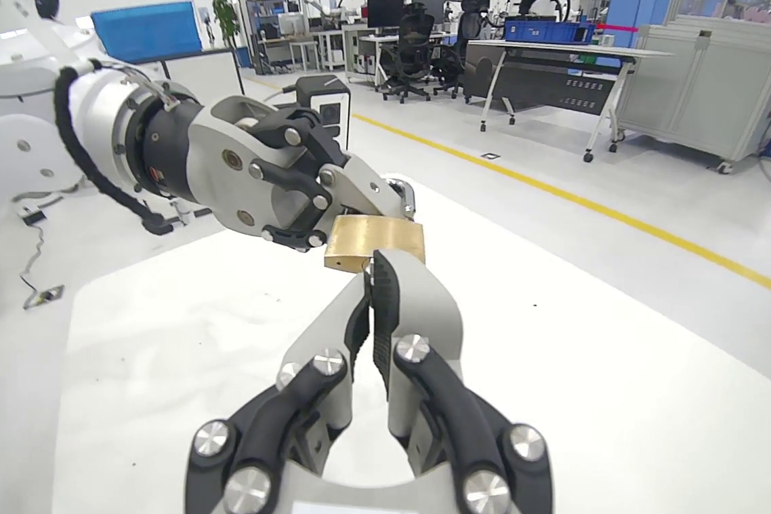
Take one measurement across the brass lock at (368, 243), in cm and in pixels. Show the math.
Real span ≈ 4.4 cm
Endpoints: (328, 243), (423, 243)
Span in pixels = 423 − 328 = 95 px
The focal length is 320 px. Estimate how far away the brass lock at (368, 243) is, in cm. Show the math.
Depth = focal length × real span ÷ span in pixels = 320 × 4.4 ÷ 95 = 14.8 cm
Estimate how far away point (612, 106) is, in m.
2.336
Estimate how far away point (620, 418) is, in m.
0.259
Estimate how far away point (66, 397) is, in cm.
33.6
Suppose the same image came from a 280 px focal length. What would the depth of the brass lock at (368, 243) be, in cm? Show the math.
Depth = focal length × real span ÷ span in pixels = 280 × 4.4 ÷ 95 = 13.0 cm
